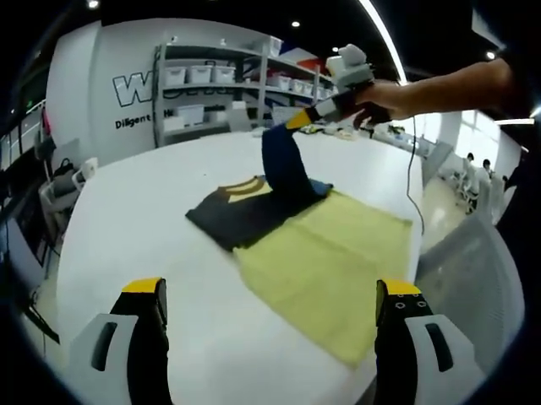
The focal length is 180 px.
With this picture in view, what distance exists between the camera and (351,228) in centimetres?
33.9

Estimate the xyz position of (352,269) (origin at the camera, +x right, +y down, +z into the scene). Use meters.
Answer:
(0.123, 0.105, 0.247)

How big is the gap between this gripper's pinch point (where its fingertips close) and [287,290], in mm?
114

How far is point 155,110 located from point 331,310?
9.055 feet

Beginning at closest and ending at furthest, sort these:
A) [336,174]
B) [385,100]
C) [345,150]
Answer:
[385,100] → [336,174] → [345,150]

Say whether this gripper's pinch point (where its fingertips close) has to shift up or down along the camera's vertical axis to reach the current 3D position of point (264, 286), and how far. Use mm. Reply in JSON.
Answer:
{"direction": "down", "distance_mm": 61}

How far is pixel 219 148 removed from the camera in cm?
81.2

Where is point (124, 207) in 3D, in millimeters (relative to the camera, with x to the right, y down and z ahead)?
(-376, 15, 337)

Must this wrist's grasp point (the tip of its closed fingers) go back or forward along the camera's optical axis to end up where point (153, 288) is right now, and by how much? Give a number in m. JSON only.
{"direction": "back", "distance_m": 0.046}

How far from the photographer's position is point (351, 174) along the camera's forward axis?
61.6 centimetres

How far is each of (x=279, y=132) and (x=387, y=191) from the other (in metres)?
0.424

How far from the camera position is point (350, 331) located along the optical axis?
0.526 ft

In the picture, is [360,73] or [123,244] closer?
[360,73]

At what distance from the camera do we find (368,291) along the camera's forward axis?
209mm

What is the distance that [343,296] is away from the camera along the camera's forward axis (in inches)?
8.11

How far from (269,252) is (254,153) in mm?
570

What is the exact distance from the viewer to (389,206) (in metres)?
0.427

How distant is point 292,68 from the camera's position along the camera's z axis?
2.766 m

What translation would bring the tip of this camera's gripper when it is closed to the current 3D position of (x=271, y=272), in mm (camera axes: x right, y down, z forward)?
(-1, 48, 116)

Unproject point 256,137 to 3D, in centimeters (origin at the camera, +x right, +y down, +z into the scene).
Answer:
(-10.9, -40.1, 106.9)

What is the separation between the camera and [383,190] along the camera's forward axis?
52.1cm

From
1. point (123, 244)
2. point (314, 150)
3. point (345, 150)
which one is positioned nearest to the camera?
point (123, 244)

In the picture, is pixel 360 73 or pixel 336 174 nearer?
pixel 360 73

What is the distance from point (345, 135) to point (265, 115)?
2.111 meters

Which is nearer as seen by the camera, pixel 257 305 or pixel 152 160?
pixel 257 305

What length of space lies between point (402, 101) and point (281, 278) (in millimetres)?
339

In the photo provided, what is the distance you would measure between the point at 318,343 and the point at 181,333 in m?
0.156
